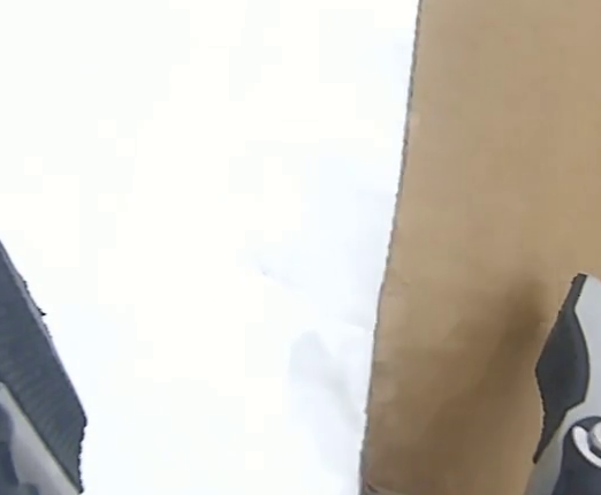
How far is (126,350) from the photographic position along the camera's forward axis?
339 mm

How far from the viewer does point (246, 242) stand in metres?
0.34

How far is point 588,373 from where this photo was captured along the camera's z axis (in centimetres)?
9.3

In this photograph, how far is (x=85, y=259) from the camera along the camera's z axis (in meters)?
0.35

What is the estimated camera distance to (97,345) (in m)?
0.34

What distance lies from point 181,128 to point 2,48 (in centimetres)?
13.6

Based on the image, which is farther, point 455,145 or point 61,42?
point 61,42

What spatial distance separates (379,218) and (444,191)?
21.2 cm

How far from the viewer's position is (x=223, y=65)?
1.163ft

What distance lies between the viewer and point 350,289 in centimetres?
33.4

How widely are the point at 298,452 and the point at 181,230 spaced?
153 mm

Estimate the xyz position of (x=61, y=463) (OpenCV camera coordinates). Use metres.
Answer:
(-0.041, 0.037, 0.092)

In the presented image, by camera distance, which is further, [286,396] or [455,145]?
[286,396]

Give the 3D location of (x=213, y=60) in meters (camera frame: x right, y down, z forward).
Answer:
(-0.056, -0.121, 0.355)

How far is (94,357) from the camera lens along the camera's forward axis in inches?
13.36

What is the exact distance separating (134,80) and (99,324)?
158mm

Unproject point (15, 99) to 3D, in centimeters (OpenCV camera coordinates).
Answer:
(-18.8, -9.8, 35.9)

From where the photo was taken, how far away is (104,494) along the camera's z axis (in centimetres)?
33.1

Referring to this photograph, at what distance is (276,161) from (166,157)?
7.1 centimetres

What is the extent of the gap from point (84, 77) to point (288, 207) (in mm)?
160
